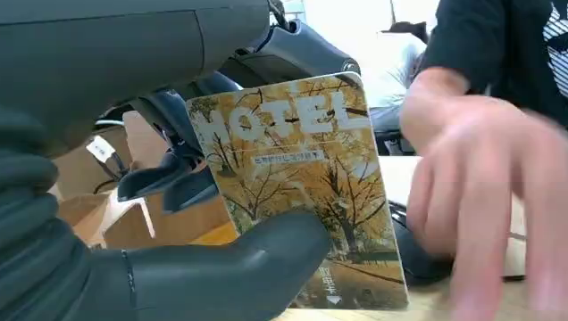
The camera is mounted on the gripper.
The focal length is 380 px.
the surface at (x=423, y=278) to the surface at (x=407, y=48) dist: 1.897 m.
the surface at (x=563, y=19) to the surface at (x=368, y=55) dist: 1.539 m.
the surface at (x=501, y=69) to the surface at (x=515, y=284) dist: 0.444 m.
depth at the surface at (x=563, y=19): 0.481 m.
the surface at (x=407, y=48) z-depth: 1.907 m.
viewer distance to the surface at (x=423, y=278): 0.213 m.
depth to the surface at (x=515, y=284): 0.194 m.
